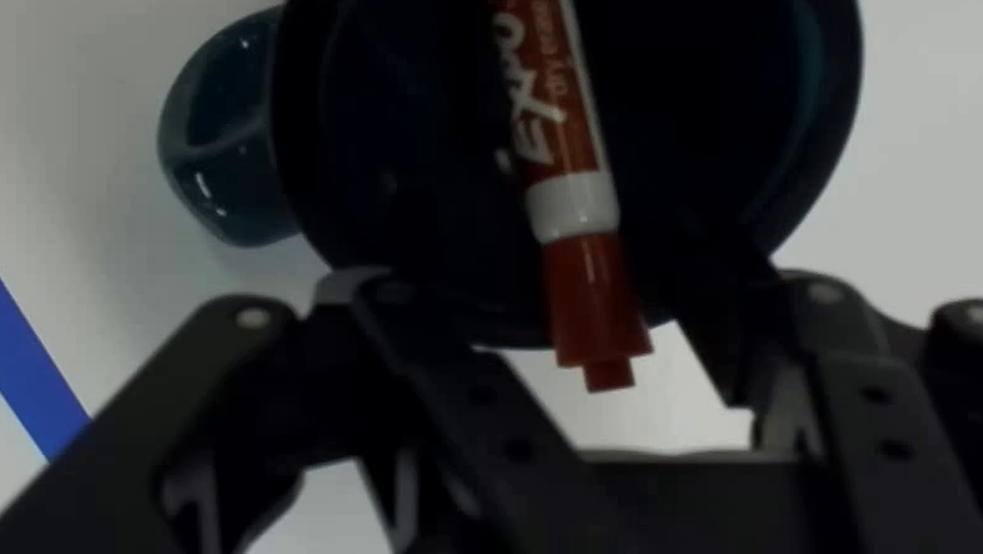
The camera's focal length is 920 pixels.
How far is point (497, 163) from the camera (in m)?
0.192
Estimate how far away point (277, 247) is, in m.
0.284
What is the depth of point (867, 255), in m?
0.286
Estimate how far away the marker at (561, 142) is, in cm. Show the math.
Physical span: about 1.6 cm
Edges: (513, 153), (600, 134)
Span in pixels = sqrt((600 - 513)^2 + (153 - 134)^2) = 89 px
Distance = focal length * physical span / span in pixels = 920 * 1.6 / 89 = 16.5 cm
